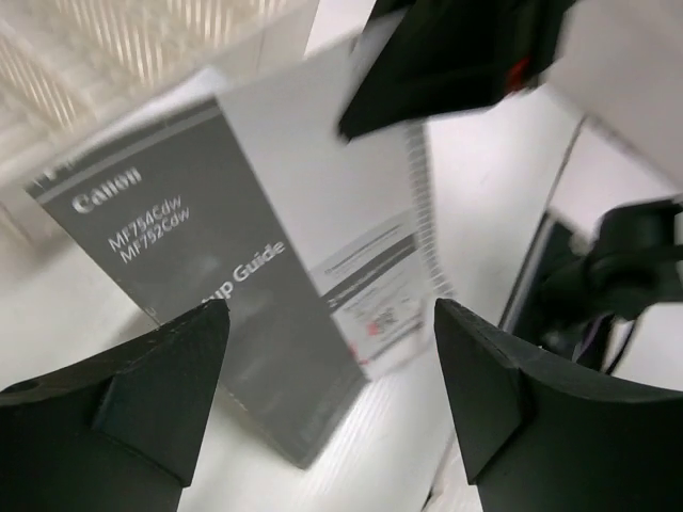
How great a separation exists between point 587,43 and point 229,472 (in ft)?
2.050

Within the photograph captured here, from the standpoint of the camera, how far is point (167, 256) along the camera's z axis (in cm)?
18.9

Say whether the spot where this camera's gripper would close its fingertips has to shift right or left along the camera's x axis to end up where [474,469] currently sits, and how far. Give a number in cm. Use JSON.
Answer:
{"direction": "right", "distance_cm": 3.9}

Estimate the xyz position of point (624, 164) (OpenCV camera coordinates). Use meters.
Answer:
(0.381, -0.132, 0.561)

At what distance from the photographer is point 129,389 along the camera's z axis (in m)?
0.083

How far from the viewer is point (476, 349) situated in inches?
3.97

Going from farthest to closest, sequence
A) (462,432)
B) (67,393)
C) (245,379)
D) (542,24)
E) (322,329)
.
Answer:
(322,329) → (245,379) → (542,24) → (462,432) → (67,393)

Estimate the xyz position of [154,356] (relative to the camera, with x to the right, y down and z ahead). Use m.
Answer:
(-0.043, 0.021, 0.093)

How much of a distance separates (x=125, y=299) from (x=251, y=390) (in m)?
0.134

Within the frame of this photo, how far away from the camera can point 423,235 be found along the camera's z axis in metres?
0.285

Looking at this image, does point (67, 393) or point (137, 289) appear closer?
point (67, 393)

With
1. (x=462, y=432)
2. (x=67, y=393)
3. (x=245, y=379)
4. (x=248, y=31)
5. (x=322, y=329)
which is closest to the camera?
(x=67, y=393)

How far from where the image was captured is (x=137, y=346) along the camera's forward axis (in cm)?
9.8

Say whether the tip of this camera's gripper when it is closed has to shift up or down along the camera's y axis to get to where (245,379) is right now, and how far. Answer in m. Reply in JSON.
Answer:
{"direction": "down", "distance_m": 0.051}

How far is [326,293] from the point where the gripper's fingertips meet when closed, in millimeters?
110

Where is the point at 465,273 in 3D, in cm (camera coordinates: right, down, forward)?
(12.1, 1.1, 41.6)

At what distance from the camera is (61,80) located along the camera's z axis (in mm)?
343

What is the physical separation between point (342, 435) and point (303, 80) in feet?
0.849

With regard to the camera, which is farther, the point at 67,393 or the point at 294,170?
the point at 294,170

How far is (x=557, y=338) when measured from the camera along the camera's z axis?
41.9 cm

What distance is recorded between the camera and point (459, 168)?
462 mm

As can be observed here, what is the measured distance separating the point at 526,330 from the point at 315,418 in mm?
238

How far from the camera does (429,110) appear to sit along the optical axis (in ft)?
0.666

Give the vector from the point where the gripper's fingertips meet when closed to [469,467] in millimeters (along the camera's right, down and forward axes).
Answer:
(39, 38, -40)

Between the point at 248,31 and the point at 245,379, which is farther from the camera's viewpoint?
the point at 248,31

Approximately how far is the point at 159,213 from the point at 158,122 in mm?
38

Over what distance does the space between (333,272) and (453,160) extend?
0.271 m
